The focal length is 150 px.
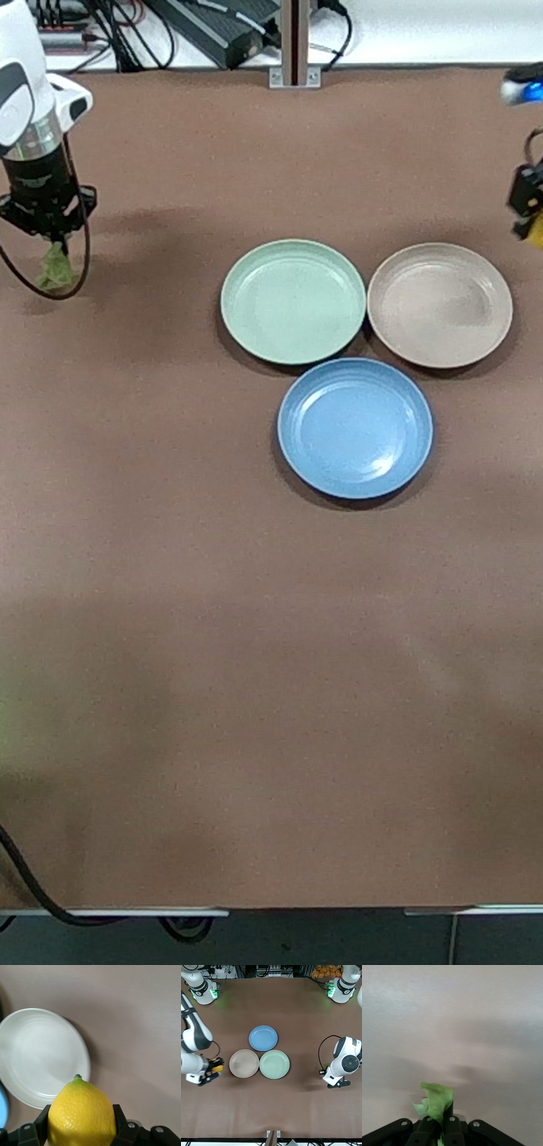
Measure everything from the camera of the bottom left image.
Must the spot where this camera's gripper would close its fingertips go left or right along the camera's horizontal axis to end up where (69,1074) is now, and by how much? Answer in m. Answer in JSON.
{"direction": "left", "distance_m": 0.032}

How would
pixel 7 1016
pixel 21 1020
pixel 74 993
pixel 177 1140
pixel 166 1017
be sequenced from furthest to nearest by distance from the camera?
pixel 7 1016
pixel 21 1020
pixel 74 993
pixel 166 1017
pixel 177 1140

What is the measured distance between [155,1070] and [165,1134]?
168 mm

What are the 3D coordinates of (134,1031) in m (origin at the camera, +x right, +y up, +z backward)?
(0.073, 0.041, -0.243)

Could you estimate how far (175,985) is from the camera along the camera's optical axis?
212 mm

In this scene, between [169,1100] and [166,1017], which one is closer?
[166,1017]

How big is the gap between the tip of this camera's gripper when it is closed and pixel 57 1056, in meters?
0.14

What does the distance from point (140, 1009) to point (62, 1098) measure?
18.4 centimetres

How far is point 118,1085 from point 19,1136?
202 millimetres

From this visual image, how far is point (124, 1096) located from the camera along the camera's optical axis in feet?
0.91

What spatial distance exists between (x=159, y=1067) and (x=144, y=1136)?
0.553 ft

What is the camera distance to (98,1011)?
0.815ft

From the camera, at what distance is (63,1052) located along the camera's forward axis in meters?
0.27

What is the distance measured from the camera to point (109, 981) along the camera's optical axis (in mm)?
232

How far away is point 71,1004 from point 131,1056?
0.453 feet

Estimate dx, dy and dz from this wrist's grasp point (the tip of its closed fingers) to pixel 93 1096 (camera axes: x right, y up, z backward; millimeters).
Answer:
(11, 25, 35)

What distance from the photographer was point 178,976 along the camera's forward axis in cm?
20.8

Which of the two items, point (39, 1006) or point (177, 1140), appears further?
point (39, 1006)

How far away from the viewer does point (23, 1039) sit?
285 mm

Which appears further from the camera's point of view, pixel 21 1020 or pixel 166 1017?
pixel 21 1020

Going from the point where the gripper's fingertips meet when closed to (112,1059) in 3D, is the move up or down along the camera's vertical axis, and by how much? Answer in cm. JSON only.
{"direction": "up", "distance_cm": 5.3}

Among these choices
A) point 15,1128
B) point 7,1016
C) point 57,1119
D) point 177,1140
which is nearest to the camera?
point 177,1140

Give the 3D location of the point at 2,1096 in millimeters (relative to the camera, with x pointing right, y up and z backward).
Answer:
(-204, -94, -339)

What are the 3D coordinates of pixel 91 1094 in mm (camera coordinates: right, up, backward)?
(1, -35, -130)

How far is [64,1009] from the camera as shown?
0.26 meters

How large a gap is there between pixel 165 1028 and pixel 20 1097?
0.32 meters

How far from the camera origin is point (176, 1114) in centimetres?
26.2
